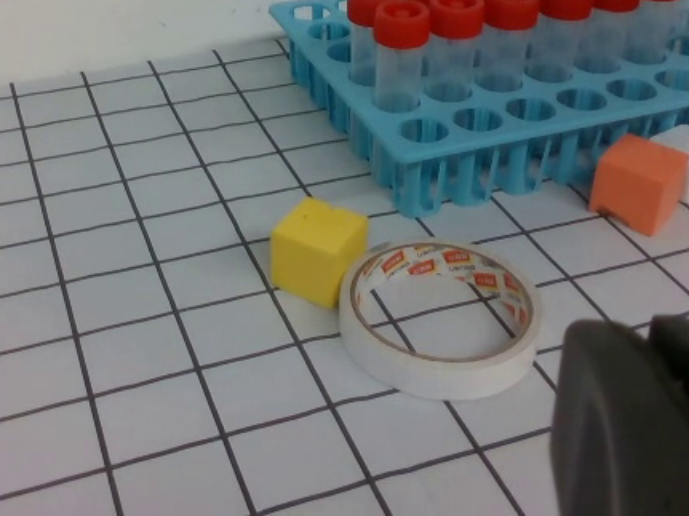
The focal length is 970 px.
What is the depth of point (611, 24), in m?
0.548
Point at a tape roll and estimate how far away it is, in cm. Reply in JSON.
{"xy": [424, 376], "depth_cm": 41.9}
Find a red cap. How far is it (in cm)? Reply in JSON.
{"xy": [456, 8], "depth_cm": 51.4}
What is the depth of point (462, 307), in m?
0.472
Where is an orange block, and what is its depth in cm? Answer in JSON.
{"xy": [640, 173], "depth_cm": 50.6}
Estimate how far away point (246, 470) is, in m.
0.390
